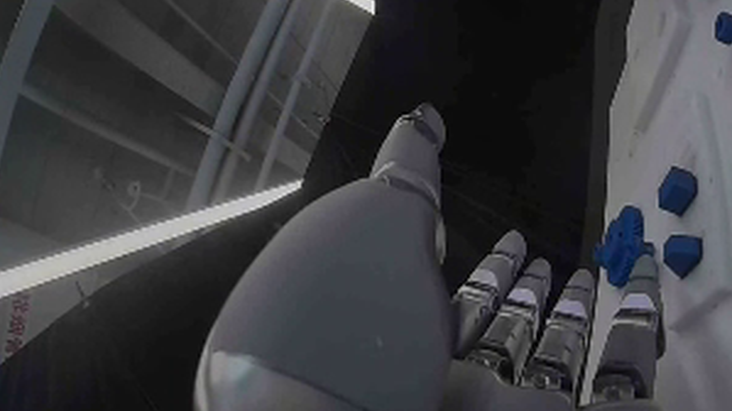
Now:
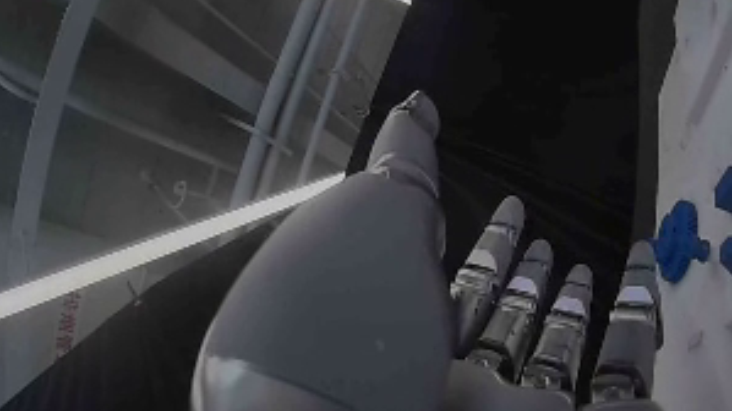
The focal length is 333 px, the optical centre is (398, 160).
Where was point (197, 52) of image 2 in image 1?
[157, 49]
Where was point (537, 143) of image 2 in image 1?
[493, 156]
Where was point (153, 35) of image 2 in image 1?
[113, 28]
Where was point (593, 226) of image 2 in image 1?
[547, 239]
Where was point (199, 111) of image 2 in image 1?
[157, 110]
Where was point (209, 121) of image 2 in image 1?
[166, 121]
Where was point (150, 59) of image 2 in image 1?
[109, 53]
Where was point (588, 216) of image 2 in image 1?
[543, 229]
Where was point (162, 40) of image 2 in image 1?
[123, 34]
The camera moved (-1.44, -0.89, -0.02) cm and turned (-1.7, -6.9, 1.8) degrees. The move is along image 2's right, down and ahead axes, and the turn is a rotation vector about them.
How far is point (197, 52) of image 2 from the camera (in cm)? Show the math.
In image 1: (157, 49)
Lens distortion: too large to triangulate
Depth by eye ≈ 217.4 cm
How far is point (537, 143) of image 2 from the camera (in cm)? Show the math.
In image 1: (493, 156)
Lens distortion: too large to triangulate
Depth by eye ≈ 120.3 cm
